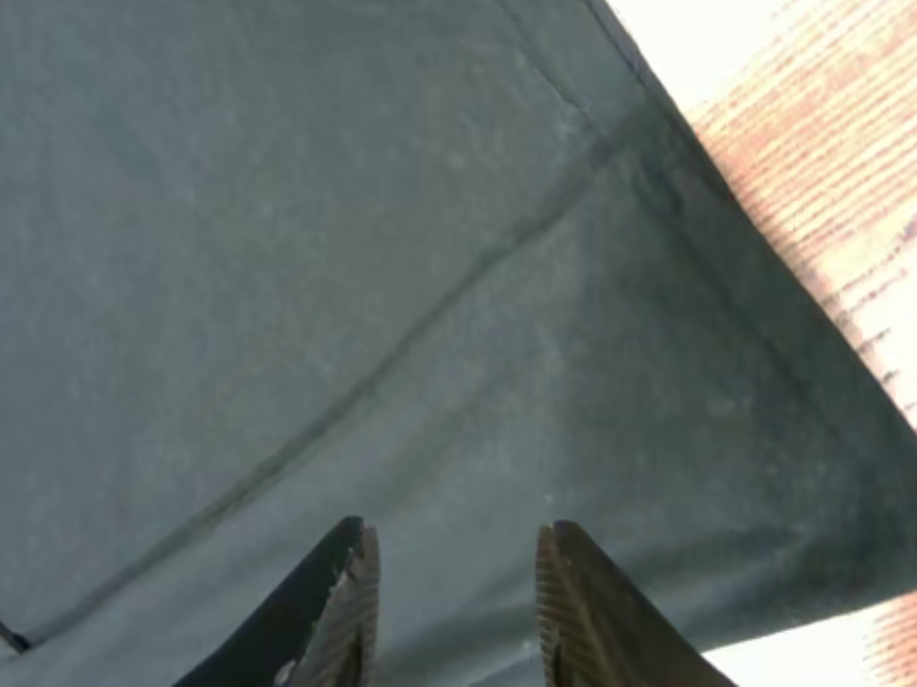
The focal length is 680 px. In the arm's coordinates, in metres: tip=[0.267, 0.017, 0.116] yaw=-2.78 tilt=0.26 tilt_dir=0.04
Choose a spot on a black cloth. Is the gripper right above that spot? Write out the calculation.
Black cloth: pixel (296, 256)
Spot straight below the gripper: (556, 286)
Offset right in the image ≈ -0.088 m
Offset up in the image ≈ 0.004 m
Image right, in the arm's axes = (cos(yaw), sin(yaw)) = (cos(-2.78), sin(-2.78)) = (-0.935, -0.354)
Image up, in the arm's axes = (-sin(yaw), cos(yaw)) = (0.354, -0.935)
Move = offset right × image right + offset up × image up = -0.088 × (-0.935, -0.354) + 0.004 × (0.354, -0.935) = (0.084, 0.027) m
Goal = tip + move = (0.267, 0.017) + (0.084, 0.027) = (0.351, 0.044) m
Distance to move = √(0.084² + 0.027²) = 0.088 m
Lined up (within 0.02 m)? 0.088 ≥ 0.02, so no
